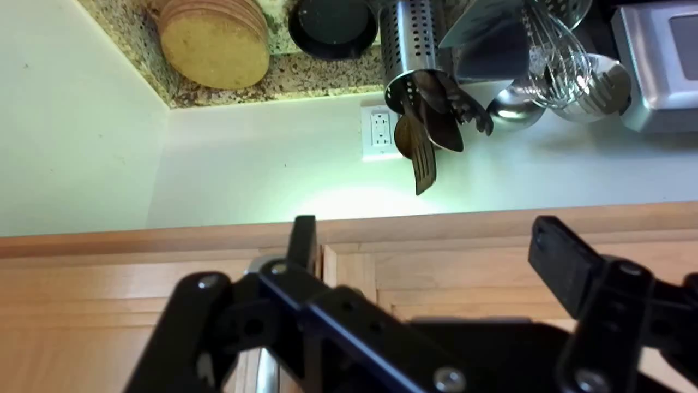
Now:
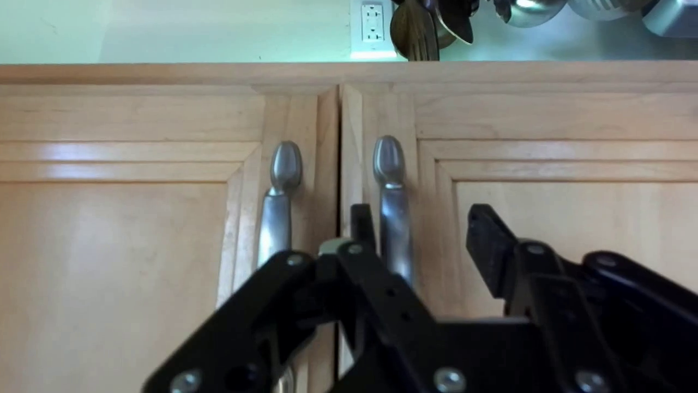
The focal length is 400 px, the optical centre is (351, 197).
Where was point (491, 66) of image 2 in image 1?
[439, 221]
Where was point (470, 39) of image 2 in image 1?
[460, 148]
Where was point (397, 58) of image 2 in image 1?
[403, 159]
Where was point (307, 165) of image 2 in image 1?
hidden
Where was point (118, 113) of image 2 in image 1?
[166, 275]
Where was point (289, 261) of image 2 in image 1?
on the gripper
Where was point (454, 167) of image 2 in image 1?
[405, 311]
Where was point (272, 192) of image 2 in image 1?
hidden
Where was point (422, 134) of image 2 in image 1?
[380, 285]
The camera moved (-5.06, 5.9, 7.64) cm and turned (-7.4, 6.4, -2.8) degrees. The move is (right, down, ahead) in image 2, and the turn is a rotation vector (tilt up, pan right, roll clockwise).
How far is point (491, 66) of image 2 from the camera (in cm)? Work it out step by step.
Match in image 1: (439, 221)
Lens distortion: small
Without the rotation = (439, 221) rotated by (7.4, -6.4, 2.8) degrees = (393, 172)
Parallax in y = 172 − 66 = 106 px
Pixels from centre = 172 − 197 = -25 px
Depth = (focal length × move down − pixels from centre × move ahead) ÷ parallax = (400 × 5.9 − (-25) × 7.64) ÷ 106 = (2360 − (-191)) ÷ 106 = 2551 ÷ 106 = 24.1 cm
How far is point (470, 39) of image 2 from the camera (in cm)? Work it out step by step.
Match in image 1: (460, 148)
Lens distortion: small
Without the rotation = (460, 148) rotated by (7.4, -6.4, 2.8) degrees = (419, 101)
Parallax in y = 101 − 39 = 62 px
Pixels from centre = 101 − 197 = -96 px
Depth = (focal length × move down − pixels from centre × move ahead) ÷ parallax = (400 × 5.9 − (-96) × 7.64) ÷ 62 = (2360 − (-733.44)) ÷ 62 = 3093.44 ÷ 62 = 49.9 cm
